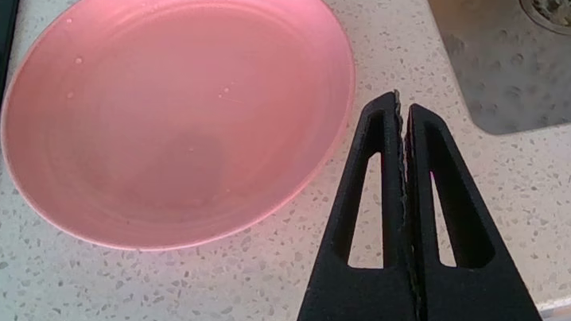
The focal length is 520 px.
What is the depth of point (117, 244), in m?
0.251
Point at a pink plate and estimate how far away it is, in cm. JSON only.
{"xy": [181, 90], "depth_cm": 31.9}
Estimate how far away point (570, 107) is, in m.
0.589
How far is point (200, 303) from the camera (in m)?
0.261
